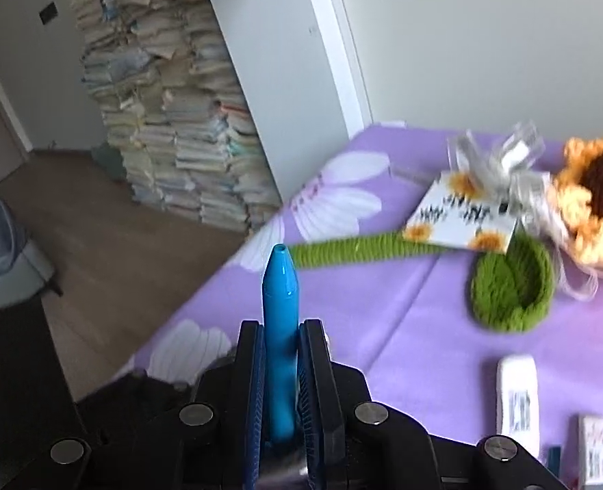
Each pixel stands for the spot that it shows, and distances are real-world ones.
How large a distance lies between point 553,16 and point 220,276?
0.577 meters

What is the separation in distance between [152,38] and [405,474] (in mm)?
1217

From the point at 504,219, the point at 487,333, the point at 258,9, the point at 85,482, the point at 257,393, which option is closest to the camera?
the point at 85,482

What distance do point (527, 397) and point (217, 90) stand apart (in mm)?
1010

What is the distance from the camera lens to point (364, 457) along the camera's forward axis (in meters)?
0.074

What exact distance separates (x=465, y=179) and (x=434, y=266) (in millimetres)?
92

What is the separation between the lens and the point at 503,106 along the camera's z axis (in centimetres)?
61.7

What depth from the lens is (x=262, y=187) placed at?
1.158 m

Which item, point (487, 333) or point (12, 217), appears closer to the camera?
point (487, 333)

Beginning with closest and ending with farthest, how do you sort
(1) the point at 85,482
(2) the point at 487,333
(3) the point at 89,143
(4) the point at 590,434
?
1. (1) the point at 85,482
2. (4) the point at 590,434
3. (2) the point at 487,333
4. (3) the point at 89,143

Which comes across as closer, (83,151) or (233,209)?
(233,209)

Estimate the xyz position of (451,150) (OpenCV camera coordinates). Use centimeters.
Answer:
(14.5, -8.9, 38.1)

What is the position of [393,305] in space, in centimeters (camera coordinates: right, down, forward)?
(7.0, 4.7, 31.7)

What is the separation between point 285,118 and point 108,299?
0.872m

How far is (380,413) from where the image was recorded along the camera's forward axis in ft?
0.263

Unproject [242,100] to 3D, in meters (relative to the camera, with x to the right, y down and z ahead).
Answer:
(-0.144, -0.357, 0.998)

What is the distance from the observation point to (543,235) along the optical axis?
0.288 m

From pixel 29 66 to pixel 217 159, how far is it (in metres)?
2.187

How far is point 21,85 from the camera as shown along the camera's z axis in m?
2.554

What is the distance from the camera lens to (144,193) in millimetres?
1652

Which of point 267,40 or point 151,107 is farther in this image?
point 151,107

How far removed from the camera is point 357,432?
7.7 centimetres

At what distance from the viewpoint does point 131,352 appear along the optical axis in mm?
1075
